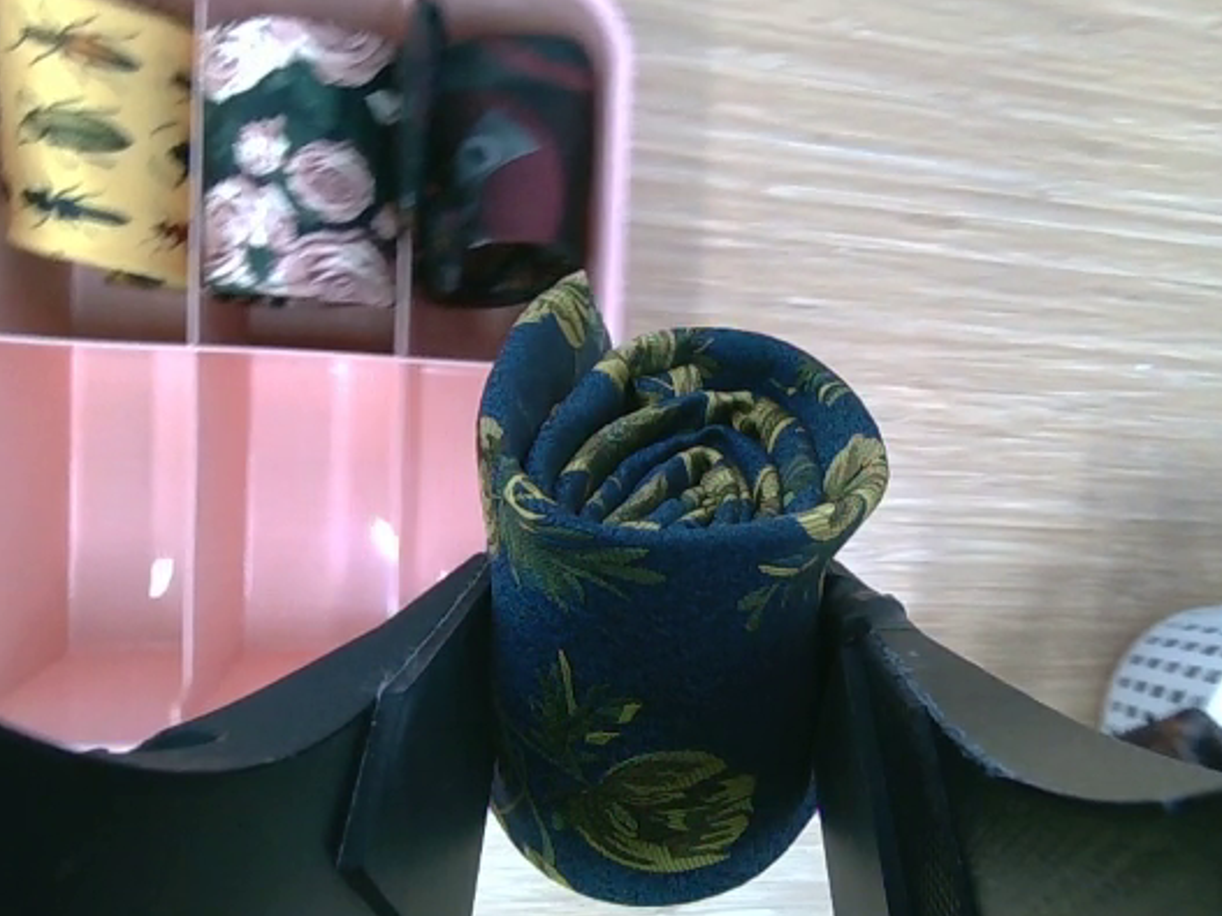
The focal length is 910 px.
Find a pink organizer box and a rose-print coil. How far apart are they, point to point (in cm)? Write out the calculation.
Pink organizer box: at (165, 451), depth ~ 32.3 cm
Rose-print coil: at (300, 91), depth ~ 24.4 cm
Difference across the image ~ 12.6 cm
Depth difference = 32.3 - 24.4 = 7.9 cm
Total distance = sqrt(difference across the image**2 + depth difference**2) = sqrt(12.6**2 + 7.9**2) = 14.9 cm
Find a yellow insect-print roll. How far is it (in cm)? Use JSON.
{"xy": [89, 68], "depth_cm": 24.0}
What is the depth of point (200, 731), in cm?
7.3
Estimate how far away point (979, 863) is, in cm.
6.3
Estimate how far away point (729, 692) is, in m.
0.11
